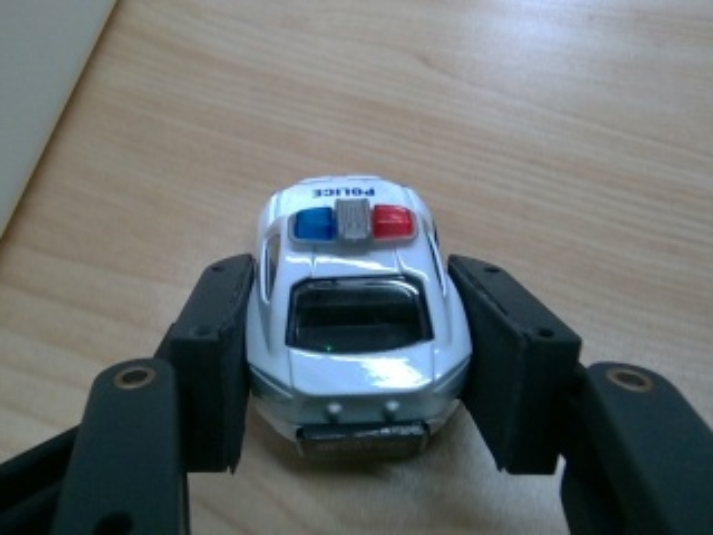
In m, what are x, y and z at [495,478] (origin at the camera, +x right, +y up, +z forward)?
(0.029, -0.044, 0.103)

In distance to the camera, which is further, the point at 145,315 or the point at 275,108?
the point at 275,108

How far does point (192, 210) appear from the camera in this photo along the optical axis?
0.426 ft

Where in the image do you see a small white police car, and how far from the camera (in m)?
(355, 319), 0.078 m

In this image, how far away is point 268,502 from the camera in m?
0.098

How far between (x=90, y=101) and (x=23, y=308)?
0.071 metres

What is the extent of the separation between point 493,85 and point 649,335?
0.084 m

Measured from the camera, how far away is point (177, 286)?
4.70 inches

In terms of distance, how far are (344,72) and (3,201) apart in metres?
0.106

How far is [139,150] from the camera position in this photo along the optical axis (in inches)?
5.45

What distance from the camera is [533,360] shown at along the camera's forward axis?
0.068 m

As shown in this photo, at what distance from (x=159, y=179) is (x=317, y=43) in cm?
7.1

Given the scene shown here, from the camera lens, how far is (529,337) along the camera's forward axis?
0.224 feet

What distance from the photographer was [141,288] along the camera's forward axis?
4.68 inches

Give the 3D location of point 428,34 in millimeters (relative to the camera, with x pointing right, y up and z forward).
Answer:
(24, 78, 164)

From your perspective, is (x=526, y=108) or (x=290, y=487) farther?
(x=526, y=108)

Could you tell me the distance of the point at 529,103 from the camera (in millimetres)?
151

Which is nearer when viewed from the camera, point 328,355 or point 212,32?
point 328,355
